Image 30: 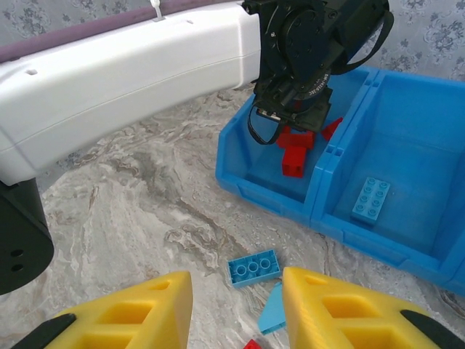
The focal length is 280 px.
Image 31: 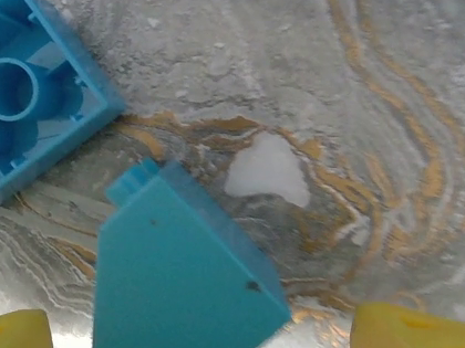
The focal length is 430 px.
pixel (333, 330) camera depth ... 4.6 inches.
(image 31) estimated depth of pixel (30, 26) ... 3.8 inches.
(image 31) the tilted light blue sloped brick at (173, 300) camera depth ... 3.2 inches.
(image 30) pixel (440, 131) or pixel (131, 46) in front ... Pixel (131, 46).
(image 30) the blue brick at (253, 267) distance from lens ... 14.6 inches.
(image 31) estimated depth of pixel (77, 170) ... 4.3 inches.
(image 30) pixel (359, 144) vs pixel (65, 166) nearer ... Pixel (359, 144).
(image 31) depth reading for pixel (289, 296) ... 4.6 inches.
